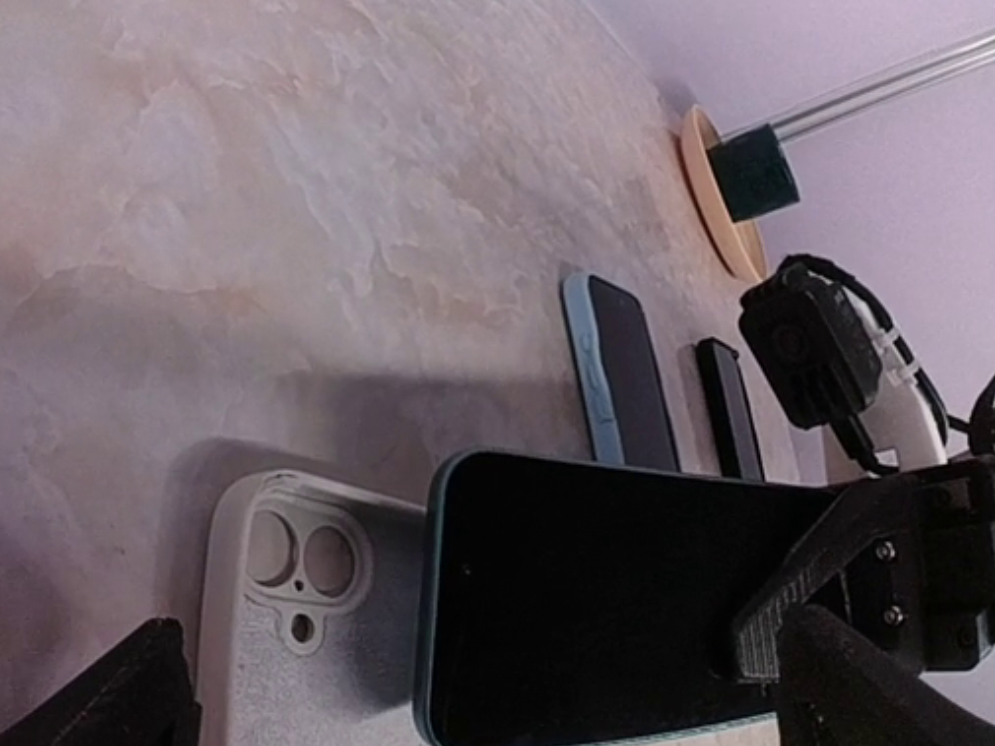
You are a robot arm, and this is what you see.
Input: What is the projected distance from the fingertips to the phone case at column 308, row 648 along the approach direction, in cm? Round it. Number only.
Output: 3
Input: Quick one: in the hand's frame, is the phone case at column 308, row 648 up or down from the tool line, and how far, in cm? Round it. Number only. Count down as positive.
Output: 4
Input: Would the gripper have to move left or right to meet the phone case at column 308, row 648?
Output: left
